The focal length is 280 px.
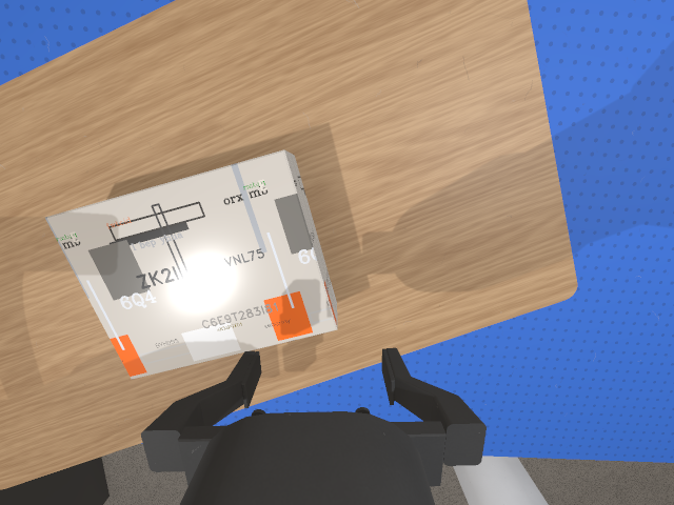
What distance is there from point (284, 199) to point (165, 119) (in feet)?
0.33

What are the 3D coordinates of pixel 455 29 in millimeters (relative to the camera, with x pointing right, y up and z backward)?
(71, 133, -169)

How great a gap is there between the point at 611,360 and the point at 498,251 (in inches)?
5.55

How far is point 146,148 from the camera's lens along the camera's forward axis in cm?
18.5

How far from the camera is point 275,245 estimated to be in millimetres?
161

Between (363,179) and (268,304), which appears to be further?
(363,179)

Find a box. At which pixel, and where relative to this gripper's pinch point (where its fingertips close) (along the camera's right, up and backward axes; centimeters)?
[202, 265], offset (-7.0, 5.1, -1.2)

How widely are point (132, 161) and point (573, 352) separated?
1.176ft

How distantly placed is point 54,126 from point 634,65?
1.207 feet

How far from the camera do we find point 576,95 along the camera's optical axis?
18.0cm

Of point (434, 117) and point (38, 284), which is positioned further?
point (38, 284)

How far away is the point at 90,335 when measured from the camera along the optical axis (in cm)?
22.0

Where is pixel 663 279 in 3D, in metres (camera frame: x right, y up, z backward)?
(0.246, -0.020, -0.213)

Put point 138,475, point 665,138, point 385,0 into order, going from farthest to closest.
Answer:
1. point 138,475
2. point 665,138
3. point 385,0

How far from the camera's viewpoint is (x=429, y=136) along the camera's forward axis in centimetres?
18.4

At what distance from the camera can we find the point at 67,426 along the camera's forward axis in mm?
242

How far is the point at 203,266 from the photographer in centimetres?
16.4

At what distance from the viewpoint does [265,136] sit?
18.4 cm
